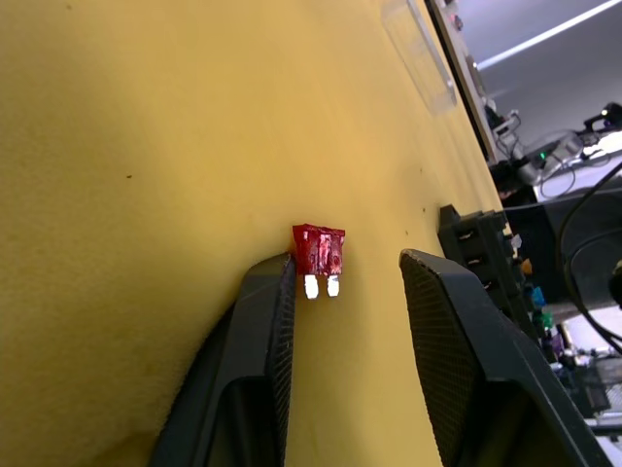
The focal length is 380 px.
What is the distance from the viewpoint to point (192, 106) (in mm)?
86

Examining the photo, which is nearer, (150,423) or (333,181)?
(150,423)

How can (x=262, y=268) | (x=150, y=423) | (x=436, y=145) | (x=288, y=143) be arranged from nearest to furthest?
(x=150, y=423), (x=262, y=268), (x=288, y=143), (x=436, y=145)

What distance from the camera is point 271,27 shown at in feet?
0.415

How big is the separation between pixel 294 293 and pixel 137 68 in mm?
58

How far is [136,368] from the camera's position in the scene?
0.199 ft

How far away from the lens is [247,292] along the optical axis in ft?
0.247

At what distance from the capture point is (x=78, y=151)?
6.3 centimetres

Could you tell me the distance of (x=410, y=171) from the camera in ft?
0.682

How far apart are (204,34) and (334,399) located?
97mm

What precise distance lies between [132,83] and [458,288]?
0.074 metres

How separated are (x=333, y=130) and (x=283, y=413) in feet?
0.331

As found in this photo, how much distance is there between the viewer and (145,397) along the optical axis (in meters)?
0.061

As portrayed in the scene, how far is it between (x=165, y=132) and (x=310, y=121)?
0.060 metres

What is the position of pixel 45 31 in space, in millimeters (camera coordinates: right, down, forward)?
(-45, -34, 65)

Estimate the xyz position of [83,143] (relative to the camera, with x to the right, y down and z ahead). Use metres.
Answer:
(-0.038, -0.015, 0.064)

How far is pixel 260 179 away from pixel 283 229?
1.4 cm

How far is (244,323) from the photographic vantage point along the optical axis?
2.63 inches

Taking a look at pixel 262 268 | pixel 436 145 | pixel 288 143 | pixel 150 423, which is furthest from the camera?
pixel 436 145

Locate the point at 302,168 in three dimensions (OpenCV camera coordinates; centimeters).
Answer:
(-0.3, -1.9, 11.4)

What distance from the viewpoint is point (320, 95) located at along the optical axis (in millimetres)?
140

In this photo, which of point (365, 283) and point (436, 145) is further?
point (436, 145)

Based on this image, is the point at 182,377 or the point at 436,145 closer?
the point at 182,377
